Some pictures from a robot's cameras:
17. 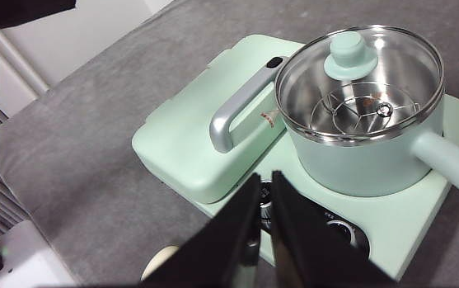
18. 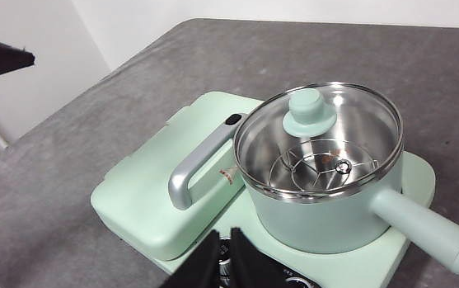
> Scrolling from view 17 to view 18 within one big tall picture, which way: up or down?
up
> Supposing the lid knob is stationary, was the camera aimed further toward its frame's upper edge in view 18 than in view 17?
yes
